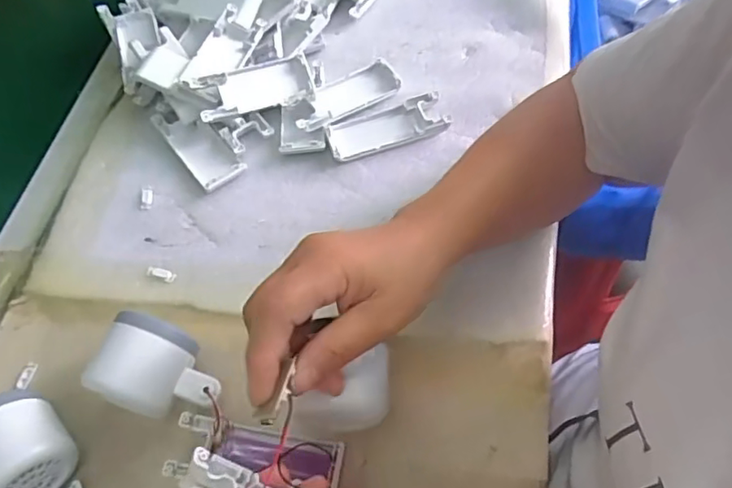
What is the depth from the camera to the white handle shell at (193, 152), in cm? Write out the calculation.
Edges: (158, 112), (219, 188)
True size across the line of sight ~ 8.5 cm
Apparent size = sqrt((219 - 158)**2 + (188 - 112)**2) = 97 px
Focal length ~ 580 px
Depth = focal length * true size / apparent size = 580 * 8.5 / 97 = 50.8 cm
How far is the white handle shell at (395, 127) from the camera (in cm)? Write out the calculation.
Edges: (332, 156), (446, 117)
True size across the line of sight ~ 10.4 cm
Apparent size = sqrt((446 - 332)**2 + (156 - 117)**2) = 120 px
Depth = focal length * true size / apparent size = 580 * 10.4 / 120 = 50.3 cm
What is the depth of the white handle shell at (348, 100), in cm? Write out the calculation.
Edges: (297, 123), (398, 76)
True size across the line of sight ~ 9.9 cm
Apparent size = sqrt((398 - 297)**2 + (123 - 76)**2) = 111 px
Depth = focal length * true size / apparent size = 580 * 9.9 / 111 = 51.7 cm
